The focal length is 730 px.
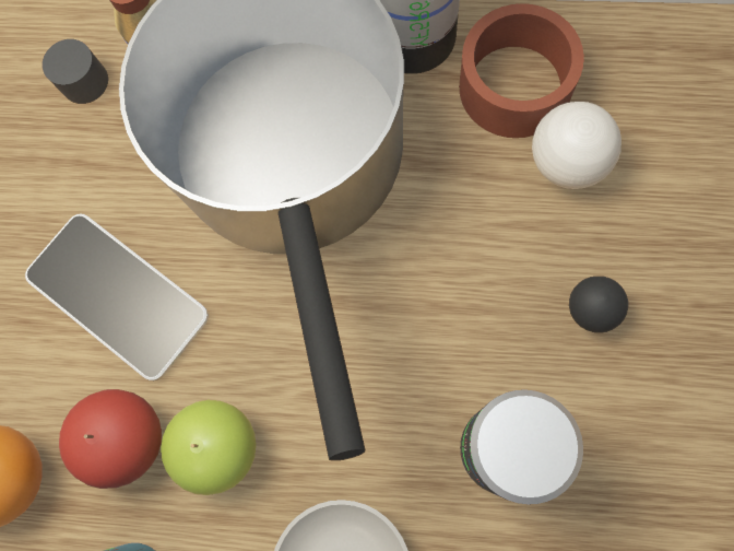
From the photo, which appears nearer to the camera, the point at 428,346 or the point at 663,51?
the point at 428,346

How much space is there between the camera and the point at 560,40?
585 mm

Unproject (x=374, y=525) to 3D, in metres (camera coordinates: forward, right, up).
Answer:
(0.529, 0.005, -0.181)

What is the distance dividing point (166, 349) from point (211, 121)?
0.197 m

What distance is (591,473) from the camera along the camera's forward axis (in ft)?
1.763

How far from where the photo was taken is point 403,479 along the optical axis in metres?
0.546

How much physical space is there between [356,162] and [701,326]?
0.300 metres

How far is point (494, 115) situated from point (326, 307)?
9.10 inches

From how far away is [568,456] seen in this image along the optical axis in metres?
0.425

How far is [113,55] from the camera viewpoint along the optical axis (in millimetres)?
653

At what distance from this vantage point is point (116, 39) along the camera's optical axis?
65.6 cm

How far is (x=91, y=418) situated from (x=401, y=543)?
0.234 metres

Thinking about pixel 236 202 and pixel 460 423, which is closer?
pixel 460 423

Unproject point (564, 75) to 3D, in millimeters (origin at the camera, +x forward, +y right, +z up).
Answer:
(599, 162, 164)

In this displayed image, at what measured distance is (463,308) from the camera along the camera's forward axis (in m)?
0.574

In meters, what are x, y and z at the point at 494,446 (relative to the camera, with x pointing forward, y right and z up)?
(0.429, 0.075, -0.101)

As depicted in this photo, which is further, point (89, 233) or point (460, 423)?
point (89, 233)

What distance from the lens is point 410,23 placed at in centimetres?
55.5

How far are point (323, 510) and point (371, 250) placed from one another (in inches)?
7.97

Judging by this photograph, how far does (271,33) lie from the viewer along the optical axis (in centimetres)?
62.3

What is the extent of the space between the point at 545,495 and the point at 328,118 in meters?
0.353
